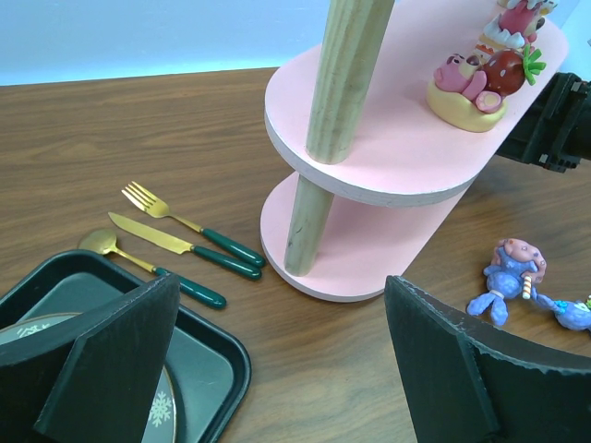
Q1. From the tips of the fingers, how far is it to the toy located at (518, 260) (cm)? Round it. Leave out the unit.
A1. 34

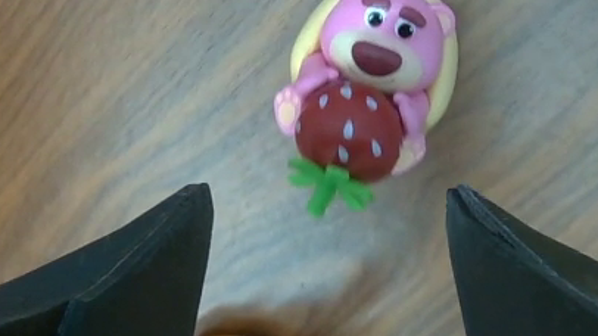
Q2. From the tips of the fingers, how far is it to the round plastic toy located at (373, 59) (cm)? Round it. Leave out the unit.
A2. 4

